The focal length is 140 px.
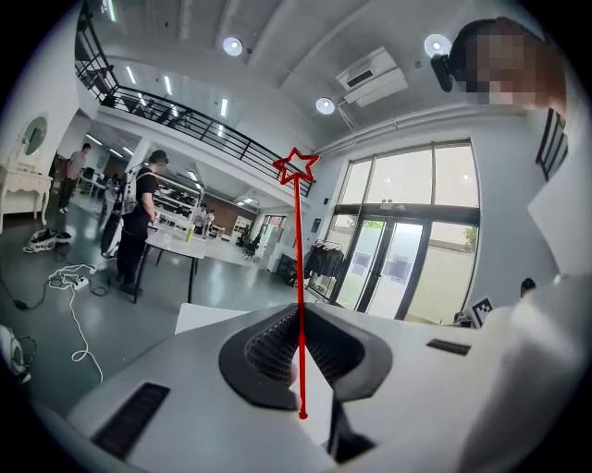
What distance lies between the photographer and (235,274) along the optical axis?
10.071ft

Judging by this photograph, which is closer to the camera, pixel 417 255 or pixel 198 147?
pixel 417 255

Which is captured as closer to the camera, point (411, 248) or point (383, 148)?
point (411, 248)

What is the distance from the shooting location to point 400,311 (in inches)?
80.14

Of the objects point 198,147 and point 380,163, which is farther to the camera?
point 380,163

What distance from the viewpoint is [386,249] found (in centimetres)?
264.4

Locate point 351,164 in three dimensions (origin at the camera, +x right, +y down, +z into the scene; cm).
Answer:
(175.1, -230.6, 413.4)

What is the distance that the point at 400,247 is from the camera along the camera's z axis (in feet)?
7.954

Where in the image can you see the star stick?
(300,277)

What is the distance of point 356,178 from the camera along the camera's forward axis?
3.894m

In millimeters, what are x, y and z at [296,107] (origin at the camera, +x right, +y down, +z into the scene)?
(-68, -4572, 3971)

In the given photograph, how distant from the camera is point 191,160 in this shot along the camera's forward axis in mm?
3280

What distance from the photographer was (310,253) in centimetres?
361.9

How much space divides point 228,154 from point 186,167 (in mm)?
2662

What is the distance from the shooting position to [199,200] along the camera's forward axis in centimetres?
326.0

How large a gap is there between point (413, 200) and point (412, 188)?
290 millimetres

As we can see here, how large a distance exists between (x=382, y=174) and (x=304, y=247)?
9.921ft

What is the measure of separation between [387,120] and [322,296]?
15.910 feet
